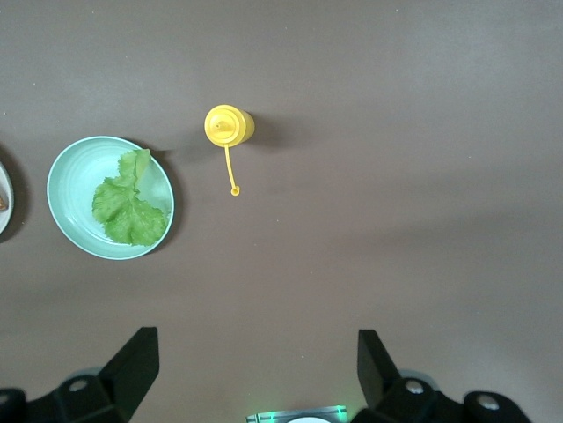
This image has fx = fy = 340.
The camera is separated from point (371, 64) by 50.2cm.
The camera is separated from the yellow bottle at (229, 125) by 38.0cm.
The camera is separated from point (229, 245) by 57.5cm.
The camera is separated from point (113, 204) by 53.5cm.
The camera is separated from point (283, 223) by 56.5cm.
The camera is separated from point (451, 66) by 50.2cm.
